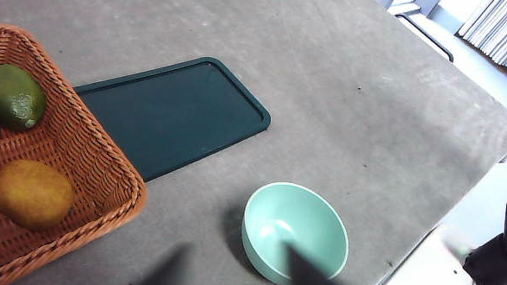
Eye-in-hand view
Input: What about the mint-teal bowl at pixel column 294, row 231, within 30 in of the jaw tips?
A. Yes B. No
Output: A.
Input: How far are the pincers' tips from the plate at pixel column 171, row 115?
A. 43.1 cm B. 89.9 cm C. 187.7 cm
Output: A.
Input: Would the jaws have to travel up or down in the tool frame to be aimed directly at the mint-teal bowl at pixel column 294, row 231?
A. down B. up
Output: A.
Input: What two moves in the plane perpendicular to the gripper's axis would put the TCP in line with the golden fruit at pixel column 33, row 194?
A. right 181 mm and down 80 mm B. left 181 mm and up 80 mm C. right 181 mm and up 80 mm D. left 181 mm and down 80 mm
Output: D.
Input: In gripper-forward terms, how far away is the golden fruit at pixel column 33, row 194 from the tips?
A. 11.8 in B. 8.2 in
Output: B.
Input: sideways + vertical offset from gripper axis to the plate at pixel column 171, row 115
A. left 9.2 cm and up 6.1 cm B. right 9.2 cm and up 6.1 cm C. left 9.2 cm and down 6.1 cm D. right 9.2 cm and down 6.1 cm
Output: C.
